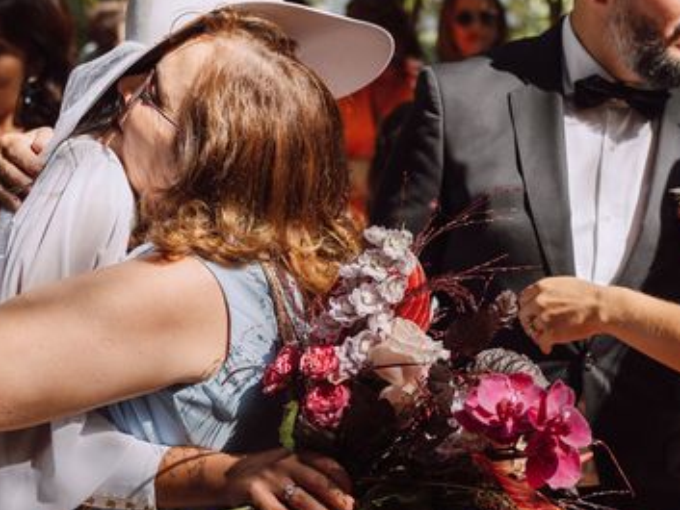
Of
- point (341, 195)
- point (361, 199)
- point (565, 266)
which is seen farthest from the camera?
point (361, 199)

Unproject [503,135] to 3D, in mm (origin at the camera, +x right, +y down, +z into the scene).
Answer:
(351, -256, 2938)

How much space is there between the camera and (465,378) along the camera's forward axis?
1848 millimetres

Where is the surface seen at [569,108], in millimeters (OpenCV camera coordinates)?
(505, -323, 3015)

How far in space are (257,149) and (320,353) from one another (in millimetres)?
364

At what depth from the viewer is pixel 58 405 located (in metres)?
1.88

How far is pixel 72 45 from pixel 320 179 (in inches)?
93.9

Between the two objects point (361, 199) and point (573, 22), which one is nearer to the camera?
point (573, 22)

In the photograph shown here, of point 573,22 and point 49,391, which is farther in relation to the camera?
point 573,22

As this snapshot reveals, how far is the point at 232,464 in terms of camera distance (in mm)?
1925

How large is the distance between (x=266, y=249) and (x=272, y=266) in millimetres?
27

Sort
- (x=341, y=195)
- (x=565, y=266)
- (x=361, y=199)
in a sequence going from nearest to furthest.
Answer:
(x=341, y=195)
(x=565, y=266)
(x=361, y=199)

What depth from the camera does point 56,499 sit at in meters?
1.97

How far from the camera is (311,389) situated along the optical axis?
1.84 meters

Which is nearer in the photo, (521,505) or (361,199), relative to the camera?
(521,505)

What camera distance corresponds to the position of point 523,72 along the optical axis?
3027 mm

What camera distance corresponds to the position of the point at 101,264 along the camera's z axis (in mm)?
2035

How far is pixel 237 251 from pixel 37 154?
0.43 m

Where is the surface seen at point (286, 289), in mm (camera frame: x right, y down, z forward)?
(-81, 52, 2059)

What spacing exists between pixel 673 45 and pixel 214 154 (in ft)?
4.16

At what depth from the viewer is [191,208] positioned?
79.9 inches

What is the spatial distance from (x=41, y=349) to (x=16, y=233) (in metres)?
0.24

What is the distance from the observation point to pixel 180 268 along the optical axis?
1.95 meters
